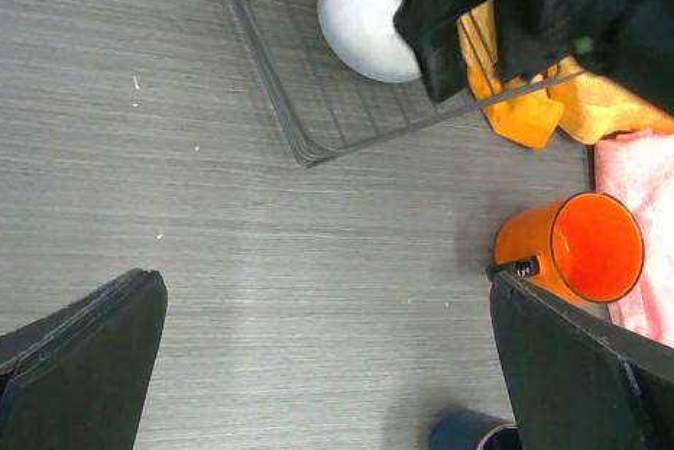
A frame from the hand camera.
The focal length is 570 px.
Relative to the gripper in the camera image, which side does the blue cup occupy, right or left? right
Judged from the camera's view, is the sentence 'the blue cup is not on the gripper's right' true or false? false
